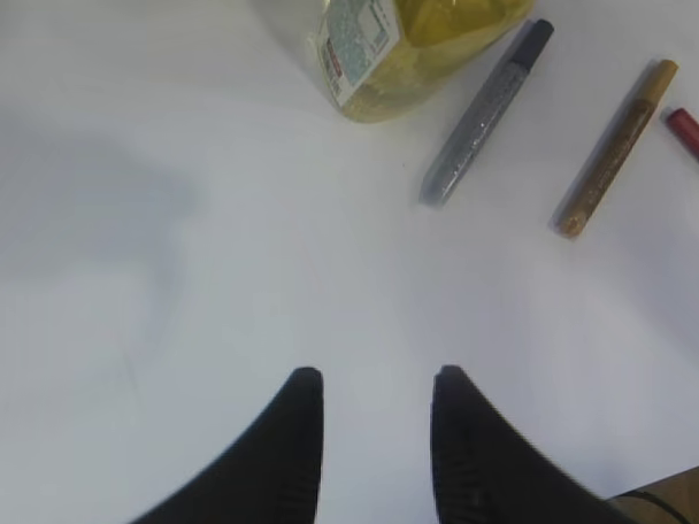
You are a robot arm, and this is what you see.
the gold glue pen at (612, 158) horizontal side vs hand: Right
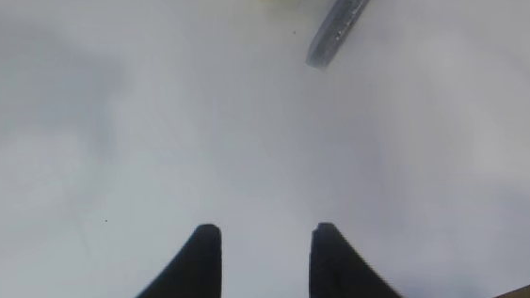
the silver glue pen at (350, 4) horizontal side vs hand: Right
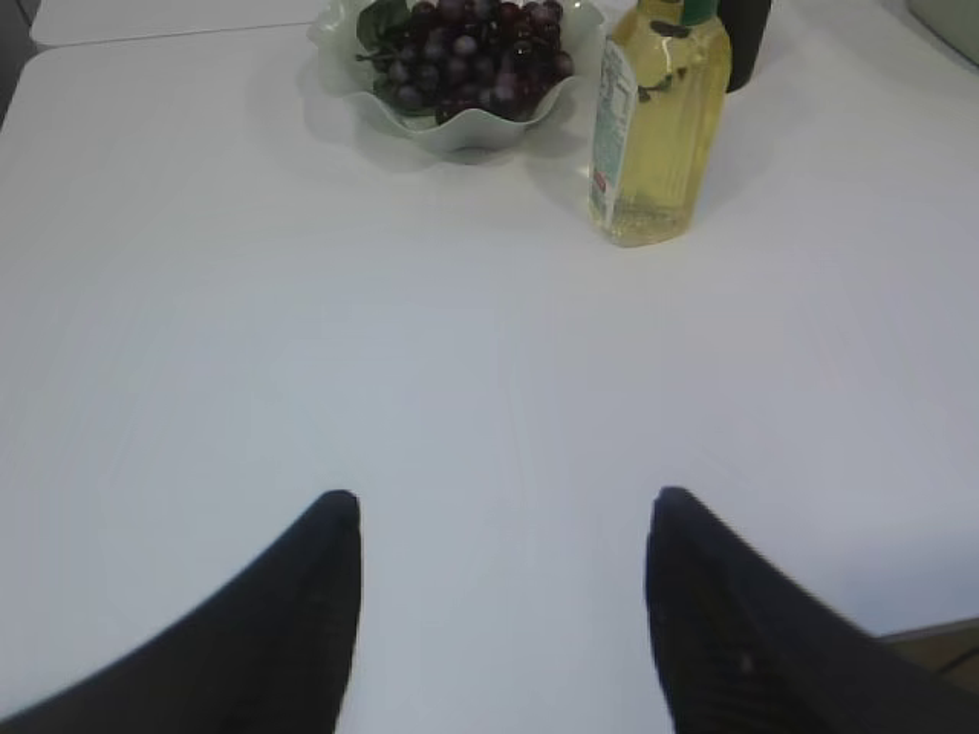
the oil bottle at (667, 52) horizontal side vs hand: Right
